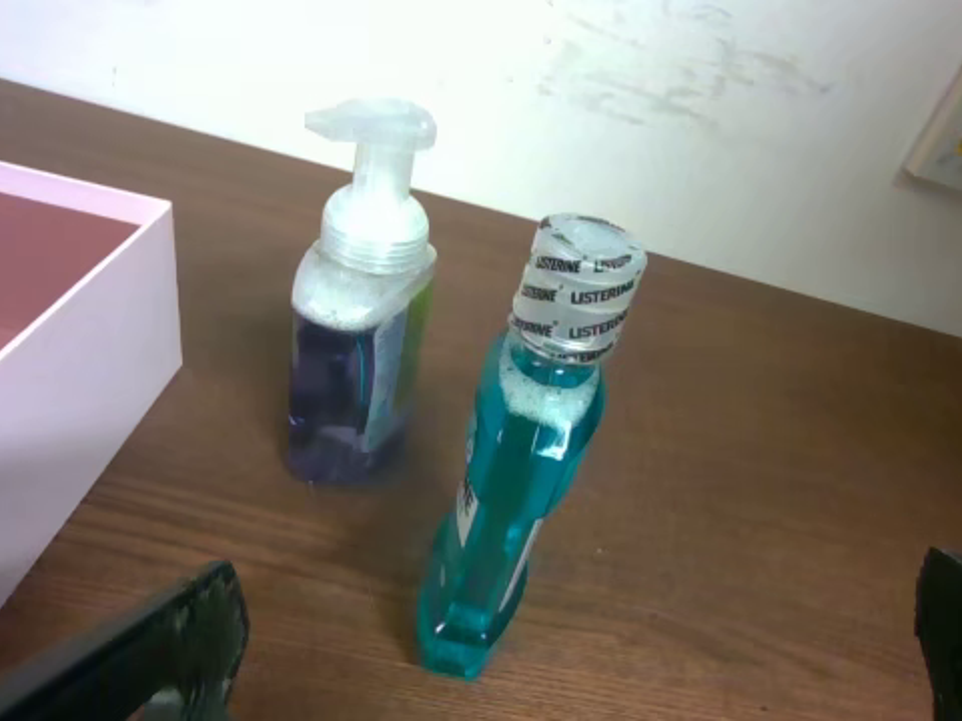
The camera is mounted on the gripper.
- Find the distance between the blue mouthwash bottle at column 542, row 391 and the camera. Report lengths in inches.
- Approx. 7.3 inches.
